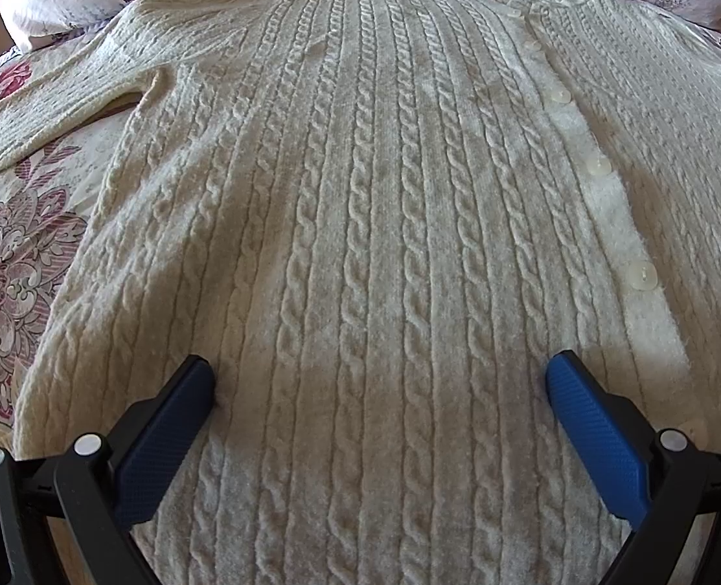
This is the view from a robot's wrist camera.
**Tell me the distance from the viewpoint to the surface at <339, 494>. (in centimetres) Number only.**
9.3

**What's the depth to the surface at <407, 450>? (in centimetres) Number only.**
9.8

**The surface at <339, 494> from the surface at <480, 193>, distance? (in centimetres) Number only.**
10.7

**need distance the surface at <219, 219> to the surface at <58, 406>
(in centimetres) Number only.**
8.4

**Relative to the camera, is the surface at <523, 473> farther off than the surface at <480, 193>? (Y/N)**
N

**Taking depth into account, what's the distance between the surface at <448, 406> and the surface at <523, 473>? (in centimetres) Number only.**
2.8

**Tell me the distance from the viewpoint to the surface at <219, 219>. (in centimetres) Number only.**
12.9

**How far back from the lens is the surface at <58, 406>? (in centimetres) Number only.**
9.1

